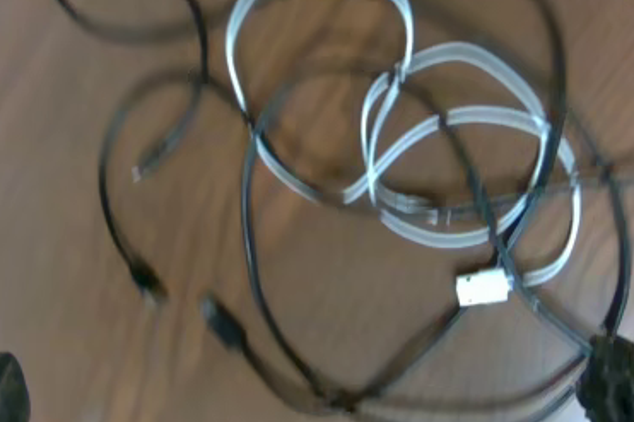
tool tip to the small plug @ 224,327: 29.0 cm
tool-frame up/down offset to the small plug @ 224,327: down 16.5 cm
